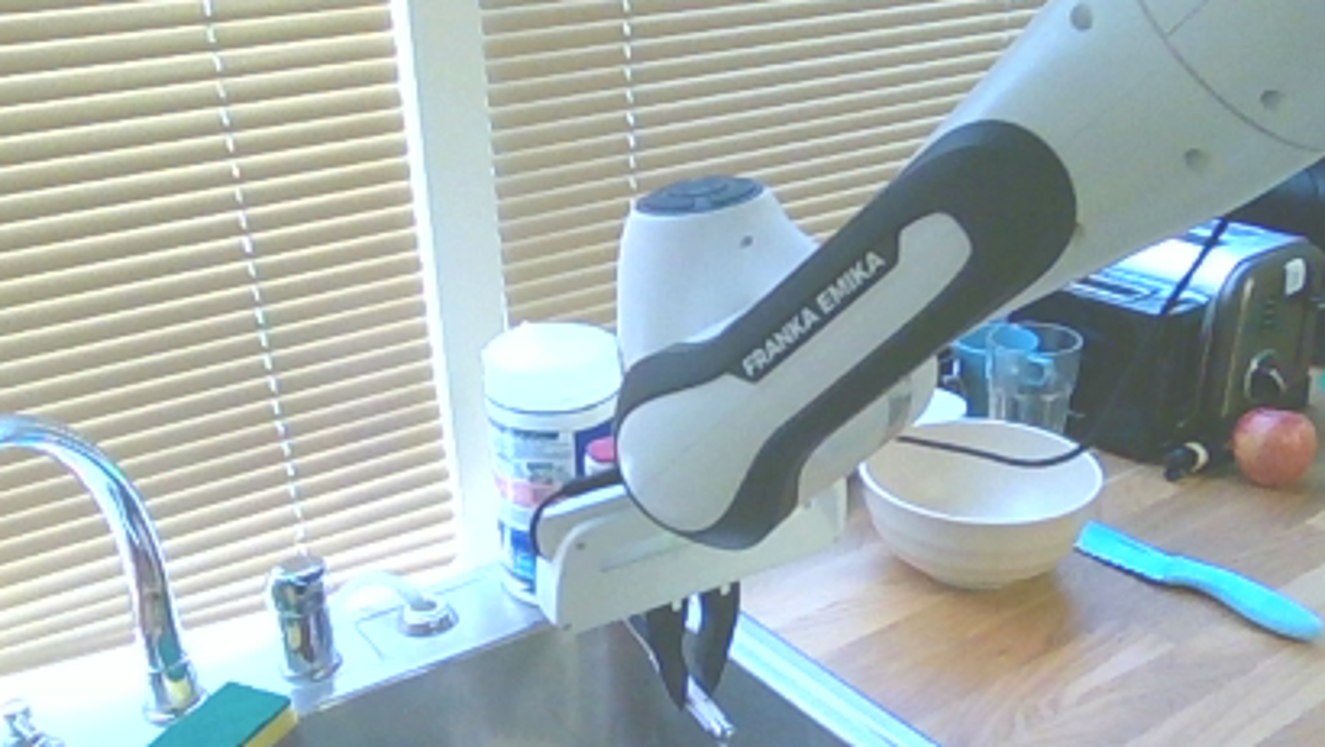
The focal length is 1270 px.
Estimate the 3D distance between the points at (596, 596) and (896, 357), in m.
0.30
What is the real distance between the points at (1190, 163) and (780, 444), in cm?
18.9
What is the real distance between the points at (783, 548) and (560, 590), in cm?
15.1
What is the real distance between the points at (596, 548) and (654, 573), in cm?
4.8
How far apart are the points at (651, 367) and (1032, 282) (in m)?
0.18
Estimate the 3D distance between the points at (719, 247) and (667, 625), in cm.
26.2
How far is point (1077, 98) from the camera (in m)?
0.44
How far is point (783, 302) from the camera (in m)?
0.52
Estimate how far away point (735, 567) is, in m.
0.78
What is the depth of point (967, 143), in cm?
45.5
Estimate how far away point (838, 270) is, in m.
0.50
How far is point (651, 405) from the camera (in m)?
0.57
